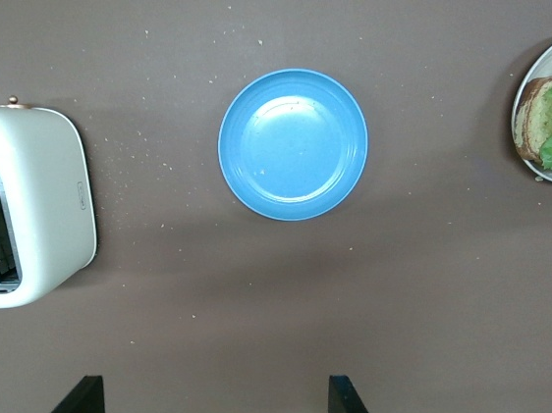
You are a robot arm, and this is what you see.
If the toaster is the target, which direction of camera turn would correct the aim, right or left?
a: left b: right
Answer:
a: left
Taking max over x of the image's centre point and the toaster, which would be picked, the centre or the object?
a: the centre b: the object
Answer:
a: the centre
